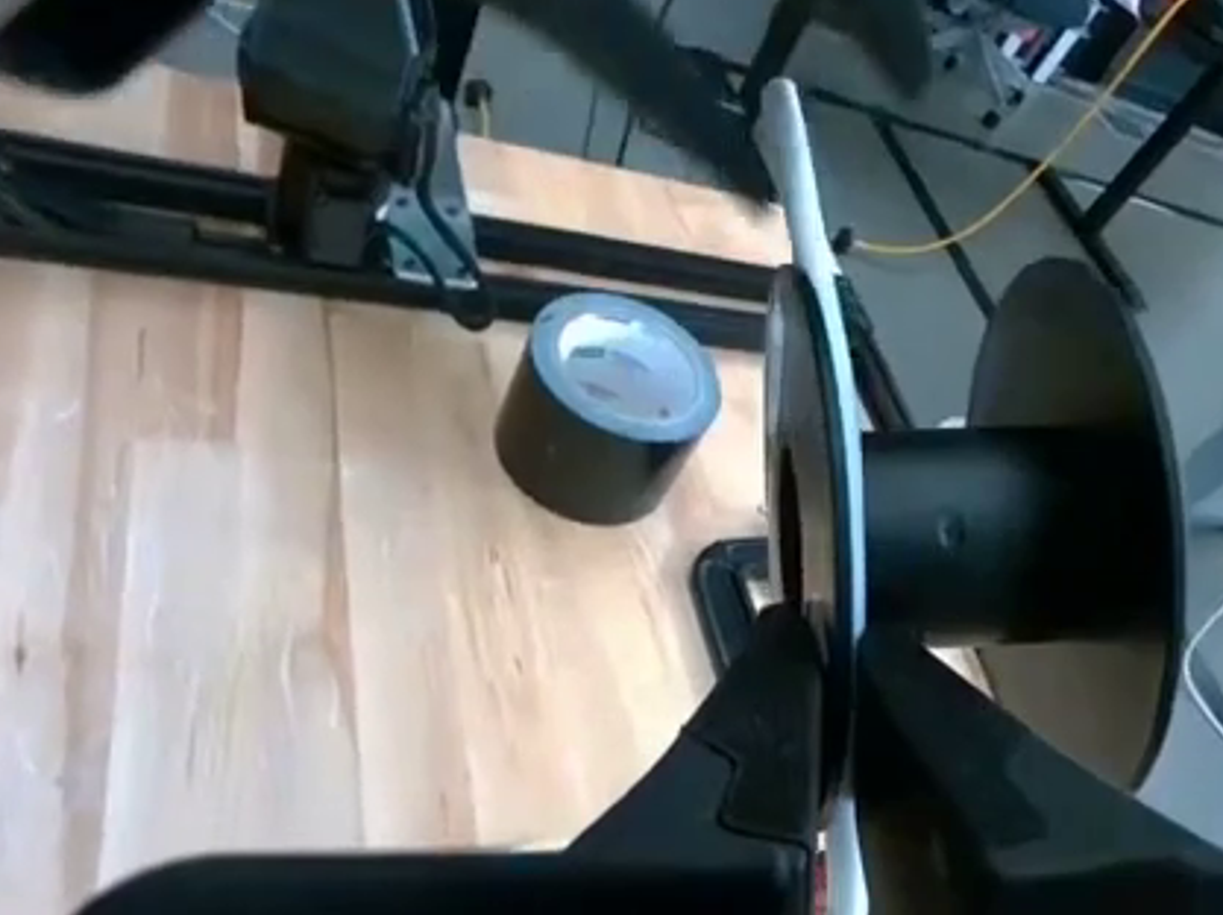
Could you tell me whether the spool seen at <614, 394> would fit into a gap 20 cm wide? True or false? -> True.
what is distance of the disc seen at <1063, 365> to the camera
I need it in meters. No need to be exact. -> 0.13 m.
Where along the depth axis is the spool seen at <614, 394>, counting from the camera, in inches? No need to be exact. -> 19 in.
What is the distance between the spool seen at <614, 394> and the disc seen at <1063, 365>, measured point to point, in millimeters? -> 378 mm.
